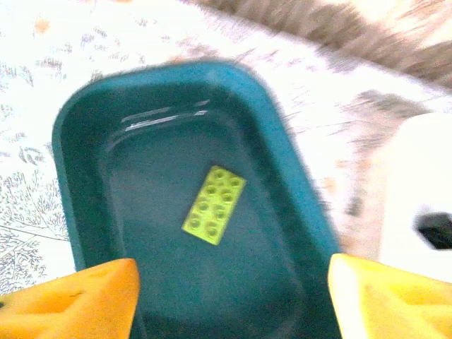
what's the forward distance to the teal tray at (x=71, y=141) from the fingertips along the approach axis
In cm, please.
11.2cm.
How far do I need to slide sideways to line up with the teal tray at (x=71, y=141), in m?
Left 0.113m.
